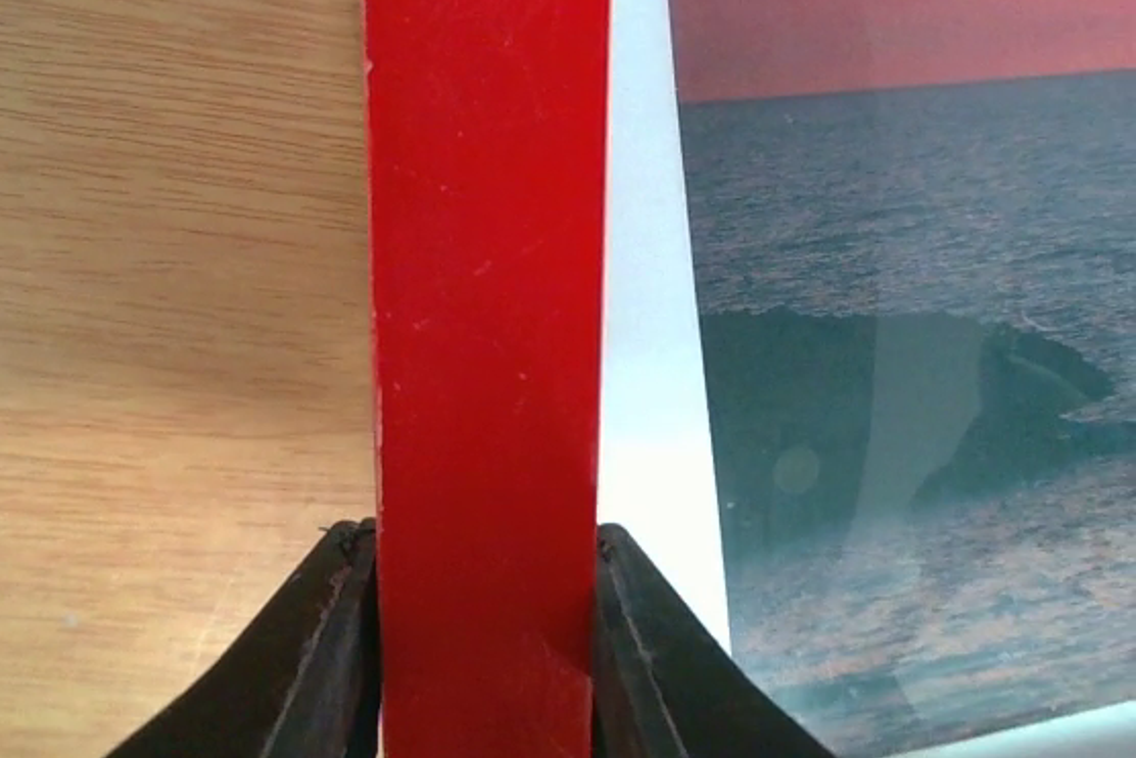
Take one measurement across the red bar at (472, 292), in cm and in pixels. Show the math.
Real span ≈ 1.9 cm
Edges: (374, 292), (599, 292)
Span in pixels = 599 - 374 = 225 px
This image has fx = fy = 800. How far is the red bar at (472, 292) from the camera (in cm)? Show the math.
Depth = focal length * real span / span in pixels = 800 * 1.9 / 225 = 6.8 cm
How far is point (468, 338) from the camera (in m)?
0.069
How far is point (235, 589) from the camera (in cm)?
13.8
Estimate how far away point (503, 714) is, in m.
0.075
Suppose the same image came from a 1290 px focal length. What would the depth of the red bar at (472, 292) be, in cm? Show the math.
Depth = focal length * real span / span in pixels = 1290 * 1.9 / 225 = 10.9 cm
